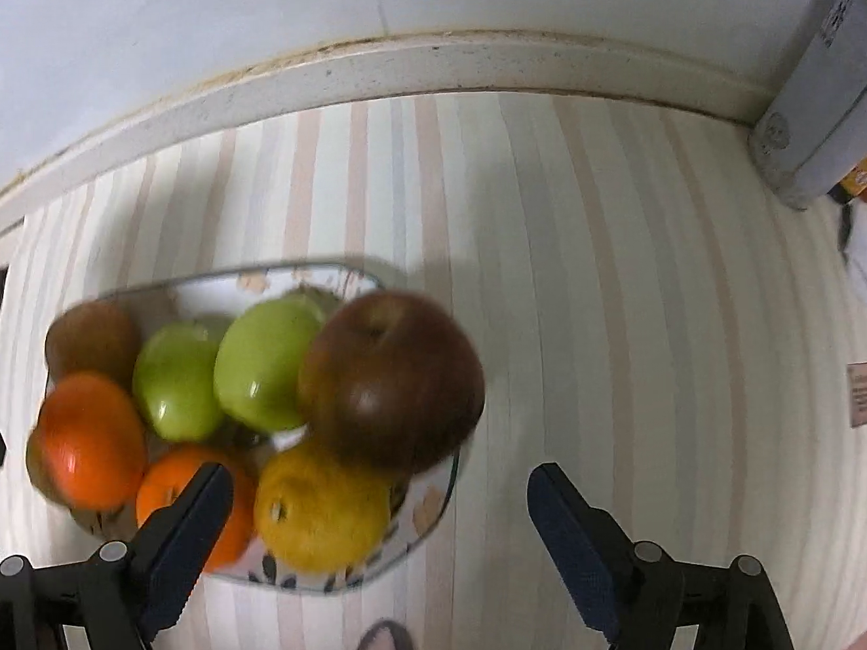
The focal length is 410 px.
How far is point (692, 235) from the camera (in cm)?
18.6
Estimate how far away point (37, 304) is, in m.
0.28
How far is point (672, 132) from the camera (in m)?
0.20
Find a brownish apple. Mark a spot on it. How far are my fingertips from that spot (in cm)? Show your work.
Where the fingertips would meet: at (381, 468), depth ≈ 12.9 cm
Brownish apple: at (390, 382), depth ≈ 11.8 cm
Ahead = object depth - fingertip depth = 11.8 - 12.9 = -1.1 cm
Right of the fingertips ≈ 0.2 cm
Down from the fingertips ≈ -2.9 cm
Total distance = √(ahead² + right² + down²) = √((-1.1)² + 0.2² + (-2.9)²) = 3.1 cm
